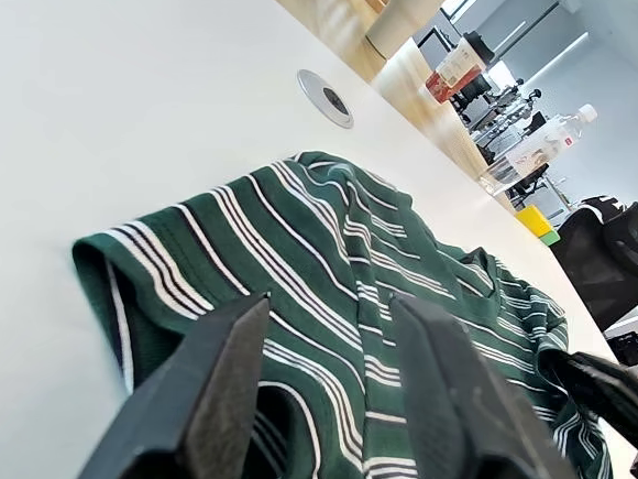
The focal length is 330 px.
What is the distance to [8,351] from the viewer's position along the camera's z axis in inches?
2.93

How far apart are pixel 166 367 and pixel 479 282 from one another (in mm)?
282

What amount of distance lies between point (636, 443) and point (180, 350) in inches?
11.93

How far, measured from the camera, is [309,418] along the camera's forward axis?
0.097 meters

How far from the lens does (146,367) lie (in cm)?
9.0

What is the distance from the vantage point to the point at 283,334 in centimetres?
12.4

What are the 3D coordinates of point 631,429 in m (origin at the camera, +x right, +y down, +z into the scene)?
(0.210, 0.127, 0.210)

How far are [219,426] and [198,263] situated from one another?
0.218 ft

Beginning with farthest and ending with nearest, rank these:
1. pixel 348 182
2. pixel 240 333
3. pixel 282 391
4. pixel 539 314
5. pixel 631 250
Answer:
pixel 631 250, pixel 539 314, pixel 348 182, pixel 282 391, pixel 240 333

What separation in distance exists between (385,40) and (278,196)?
577mm

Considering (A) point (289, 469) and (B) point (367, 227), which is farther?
(B) point (367, 227)

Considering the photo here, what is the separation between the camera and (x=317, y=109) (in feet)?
0.936

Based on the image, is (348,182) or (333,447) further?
(348,182)

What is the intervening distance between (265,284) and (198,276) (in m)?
0.029

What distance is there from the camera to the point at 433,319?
0.240ft

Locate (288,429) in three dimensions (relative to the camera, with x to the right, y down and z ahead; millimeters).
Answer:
(-9, 57, 95)

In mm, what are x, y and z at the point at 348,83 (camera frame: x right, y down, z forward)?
(32, -168, 378)

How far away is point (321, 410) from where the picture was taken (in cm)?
10.2

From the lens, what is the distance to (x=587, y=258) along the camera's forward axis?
42.06 inches

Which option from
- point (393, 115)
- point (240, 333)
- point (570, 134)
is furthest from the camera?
point (570, 134)

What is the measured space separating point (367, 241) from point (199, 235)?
10.5 cm

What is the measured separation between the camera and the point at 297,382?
0.342ft
